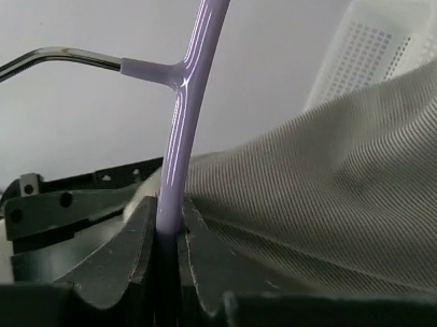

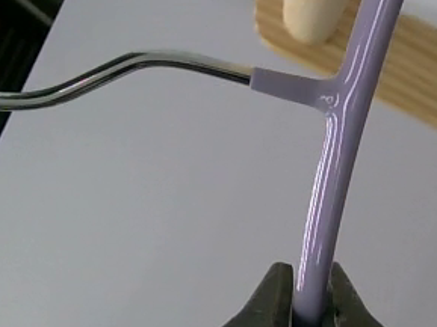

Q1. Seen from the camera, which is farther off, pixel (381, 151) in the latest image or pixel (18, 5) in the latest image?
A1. Pixel (18, 5) in the latest image

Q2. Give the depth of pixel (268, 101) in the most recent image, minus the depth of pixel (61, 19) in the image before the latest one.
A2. 14.3 cm

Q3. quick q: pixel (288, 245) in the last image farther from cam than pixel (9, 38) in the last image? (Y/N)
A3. N

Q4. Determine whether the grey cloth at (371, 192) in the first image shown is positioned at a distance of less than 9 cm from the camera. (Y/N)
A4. N

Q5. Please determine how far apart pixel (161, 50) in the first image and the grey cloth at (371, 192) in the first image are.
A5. Around 69.6 cm

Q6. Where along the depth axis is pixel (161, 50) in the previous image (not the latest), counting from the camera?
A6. Around 80.0 cm

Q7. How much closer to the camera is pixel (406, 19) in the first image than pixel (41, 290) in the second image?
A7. 21.4 cm

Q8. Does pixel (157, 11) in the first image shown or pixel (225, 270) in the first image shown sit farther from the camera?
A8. Pixel (157, 11) in the first image shown

